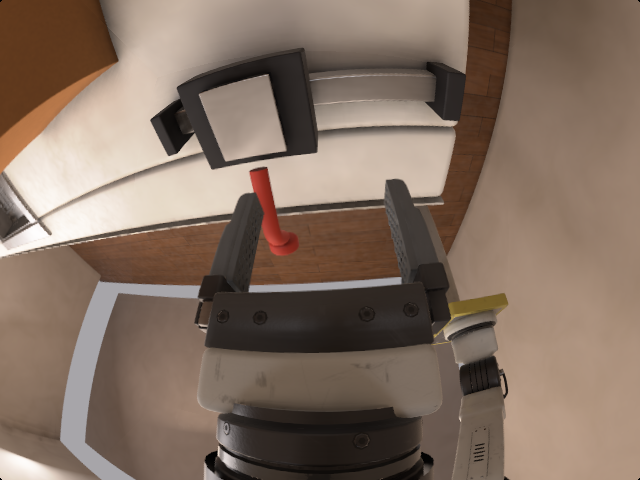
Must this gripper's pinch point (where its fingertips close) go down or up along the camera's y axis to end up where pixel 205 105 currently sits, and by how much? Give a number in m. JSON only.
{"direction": "up", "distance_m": 0.085}

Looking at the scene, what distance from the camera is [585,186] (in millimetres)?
478

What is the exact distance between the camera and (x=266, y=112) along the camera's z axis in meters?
0.17

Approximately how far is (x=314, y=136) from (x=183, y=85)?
12.6 cm

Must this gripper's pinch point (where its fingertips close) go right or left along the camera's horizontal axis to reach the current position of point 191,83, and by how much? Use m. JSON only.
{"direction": "left", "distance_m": 0.107}

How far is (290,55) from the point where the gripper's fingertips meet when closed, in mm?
115

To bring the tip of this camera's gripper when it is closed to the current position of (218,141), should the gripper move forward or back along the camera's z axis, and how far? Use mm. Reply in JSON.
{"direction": "forward", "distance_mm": 58}

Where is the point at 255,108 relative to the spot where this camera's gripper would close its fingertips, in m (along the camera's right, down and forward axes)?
(-0.051, -0.079, 0.036)

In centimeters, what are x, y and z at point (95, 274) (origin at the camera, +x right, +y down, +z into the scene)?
(-338.5, 52.0, 247.5)

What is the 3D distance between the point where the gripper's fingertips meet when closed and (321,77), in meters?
0.14

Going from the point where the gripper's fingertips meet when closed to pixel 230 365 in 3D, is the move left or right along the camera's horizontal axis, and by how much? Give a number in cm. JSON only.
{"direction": "left", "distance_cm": 2.6}

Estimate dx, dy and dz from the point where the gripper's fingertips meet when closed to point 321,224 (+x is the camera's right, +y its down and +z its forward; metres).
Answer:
(0.010, -0.087, 1.587)

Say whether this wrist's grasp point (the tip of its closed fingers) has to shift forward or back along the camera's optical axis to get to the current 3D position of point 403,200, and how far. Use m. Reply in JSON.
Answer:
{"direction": "back", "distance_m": 0.023}

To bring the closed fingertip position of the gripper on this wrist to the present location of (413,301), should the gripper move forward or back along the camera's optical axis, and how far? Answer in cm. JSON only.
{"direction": "back", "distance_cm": 6.3}

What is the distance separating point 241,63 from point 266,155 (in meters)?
0.09

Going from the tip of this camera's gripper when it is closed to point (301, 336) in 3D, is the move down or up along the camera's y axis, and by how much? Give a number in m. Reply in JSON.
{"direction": "down", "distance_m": 0.051}

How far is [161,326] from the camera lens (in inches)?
102.13

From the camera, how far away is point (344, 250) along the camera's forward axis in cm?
195.2

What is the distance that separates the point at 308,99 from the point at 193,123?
10.6 centimetres

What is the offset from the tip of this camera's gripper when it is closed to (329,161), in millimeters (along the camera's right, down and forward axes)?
(11, -76, 167)
